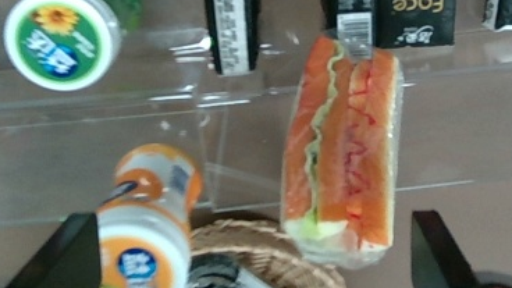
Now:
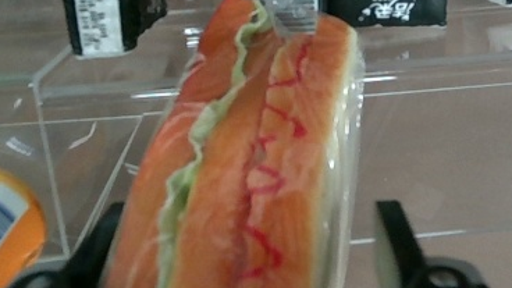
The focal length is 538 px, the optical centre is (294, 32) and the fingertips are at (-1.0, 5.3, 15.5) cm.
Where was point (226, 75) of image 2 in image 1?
[325, 90]
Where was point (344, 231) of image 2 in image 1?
[397, 175]
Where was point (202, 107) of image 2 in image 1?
[315, 109]
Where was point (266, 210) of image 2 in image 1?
[359, 163]
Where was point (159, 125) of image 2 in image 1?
[291, 120]
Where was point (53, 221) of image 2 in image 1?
[204, 180]
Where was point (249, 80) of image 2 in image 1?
[339, 92]
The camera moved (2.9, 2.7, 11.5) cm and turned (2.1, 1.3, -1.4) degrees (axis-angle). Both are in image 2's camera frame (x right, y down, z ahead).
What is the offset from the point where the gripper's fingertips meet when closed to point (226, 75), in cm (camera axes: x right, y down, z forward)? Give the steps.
In image 1: (325, 90)
Lens distortion: small
With the camera's turn undone = (325, 90) rotated by (-2.1, -1.3, 1.4) degrees = (311, 111)
Shift in x = 311 − 226 = 85 px
Pixels from centre = 311 − 294 = 17 px
Depth = (focal length × move right − pixels from centre × move ahead) ÷ shift = (538 × 2.9 − 17 × 11.5) ÷ 85 = (1560.2 − 195.5) ÷ 85 = 1364.7 ÷ 85 = 16.1 cm
Right of the camera = (x − centre x) × depth ÷ focal length = (226 − 294) × 16.1 ÷ 538 = -2.0 cm
Down from the camera = (y − centre y) × depth ÷ focal length = (75 − 32) × 16.1 ÷ 538 = 1.3 cm
Offset = (right, down, depth) − fingertips = (-2.0, 1.3, 16.1) − (-1.0, 5.3, 15.5) = (-1.0, -4.0, 0.6) cm
Is that point where the fingertips would close? no
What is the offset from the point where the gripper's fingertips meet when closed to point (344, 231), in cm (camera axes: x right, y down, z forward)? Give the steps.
In image 1: (397, 175)
Lens distortion: small
With the camera's turn undone = (397, 175) rotated by (-2.1, -1.3, 1.4) degrees = (382, 198)
Shift in x = 382 − 344 = 38 px
Pixels from centre = 382 − 294 = 88 px
Depth = (focal length × move right − pixels from centre × move ahead) ÷ shift = (538 × 2.9 − 88 × 11.5) ÷ 38 = (1560.2 − 1012) ÷ 38 = 548.2 ÷ 38 = 14.4 cm
Right of the camera = (x − centre x) × depth ÷ focal length = (344 − 294) × 14.4 ÷ 538 = 1.3 cm
Down from the camera = (y − centre y) × depth ÷ focal length = (231 − 32) × 14.4 ÷ 538 = 5.3 cm
Offset = (right, down, depth) − fingertips = (1.3, 5.3, 14.4) − (-1.0, 5.3, 15.5) = (2.3, 0.0, -1.1) cm
Is that point where the fingertips would close? maybe
